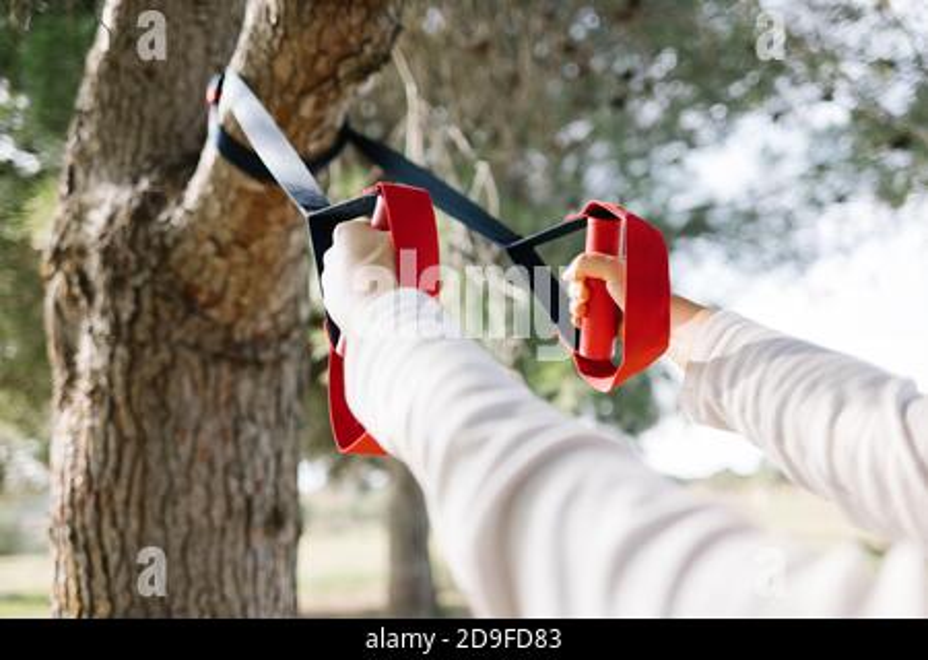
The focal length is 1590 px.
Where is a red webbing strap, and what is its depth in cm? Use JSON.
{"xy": [411, 273], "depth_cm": 116.0}
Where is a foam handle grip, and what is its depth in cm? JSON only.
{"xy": [599, 295], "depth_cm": 137.4}
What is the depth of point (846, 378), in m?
1.133
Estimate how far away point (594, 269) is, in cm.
134.6
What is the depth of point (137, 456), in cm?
193.8
